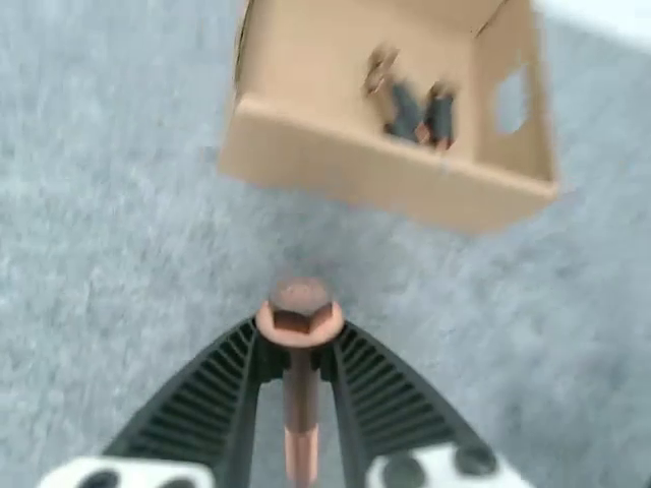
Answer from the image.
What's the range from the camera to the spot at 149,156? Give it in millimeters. I'd estimate 257 mm.
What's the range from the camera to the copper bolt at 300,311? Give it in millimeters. I'd estimate 109 mm.
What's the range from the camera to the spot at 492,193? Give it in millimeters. I'd estimate 265 mm.
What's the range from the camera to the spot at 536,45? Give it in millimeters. I'd estimate 313 mm.
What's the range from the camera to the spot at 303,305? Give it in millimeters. I'd estimate 110 mm.
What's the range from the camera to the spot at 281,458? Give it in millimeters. I'd estimate 230 mm.
